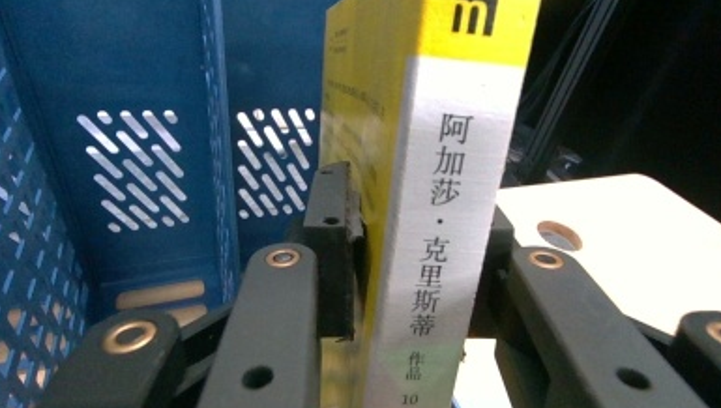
What's the depth to the yellow book at 456,212? Use a full sentence.

Relative to the camera, the yellow book at 456,212 sits at a depth of 6.9 cm.

Report the depth value at the spot at pixel 12,319. Use a full sentence.

From the lens, the spot at pixel 12,319 is about 16.0 cm away.

Estimate depth: the spot at pixel 148,178. Use a full sentence.

The range from the camera to the spot at pixel 148,178 is 25.3 cm.

Is it the spot at pixel 274,268 or the spot at pixel 691,81 that's closer to the camera? Use a full sentence.

Comparing the spot at pixel 274,268 and the spot at pixel 691,81, the smaller distance from the camera belongs to the spot at pixel 274,268.

Which one is farther, camera-wise: the spot at pixel 259,294 or the spot at pixel 607,261? Use a full sentence.

Of the spot at pixel 259,294 and the spot at pixel 607,261, the more remote from the camera is the spot at pixel 607,261.

